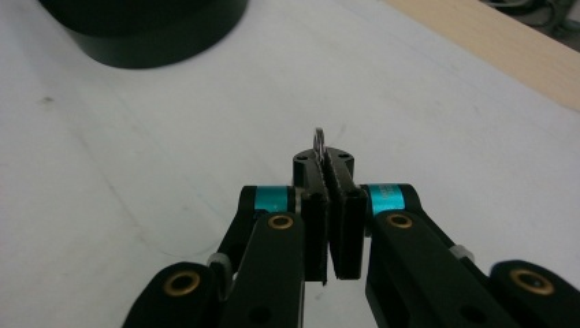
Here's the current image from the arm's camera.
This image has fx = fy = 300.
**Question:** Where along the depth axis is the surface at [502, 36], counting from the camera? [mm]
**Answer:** 238 mm.

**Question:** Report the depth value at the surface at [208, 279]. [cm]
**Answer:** 5 cm.

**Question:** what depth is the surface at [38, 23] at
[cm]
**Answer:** 24 cm.

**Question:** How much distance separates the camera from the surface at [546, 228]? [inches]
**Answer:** 6 in.

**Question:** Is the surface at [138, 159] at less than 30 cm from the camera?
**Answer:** Yep.

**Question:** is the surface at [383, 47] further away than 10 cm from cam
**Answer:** Yep.

